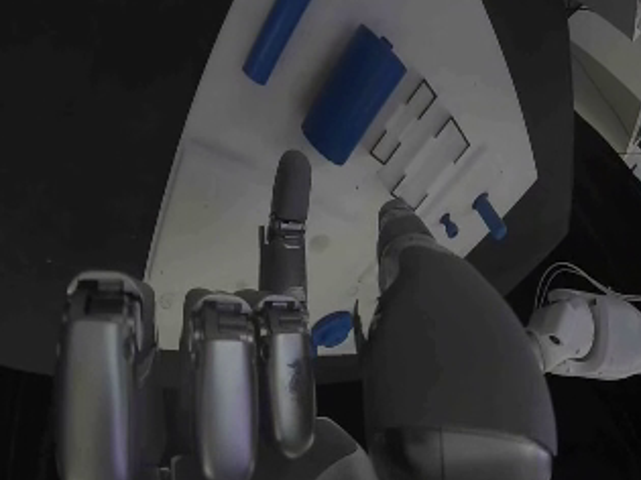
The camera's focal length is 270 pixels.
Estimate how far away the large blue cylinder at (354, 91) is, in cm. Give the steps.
Real size: about 6.0 cm
Opposite edges: (318, 150), (387, 40)
Size in pixels = sqrt((387 - 318)^2 + (150 - 40)^2) = 130 px
Depth = focal length * real size / size in pixels = 270 * 6.0 / 130 = 12.5 cm
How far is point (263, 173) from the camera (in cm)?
17.8
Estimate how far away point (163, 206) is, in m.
0.16
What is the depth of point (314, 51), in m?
0.14
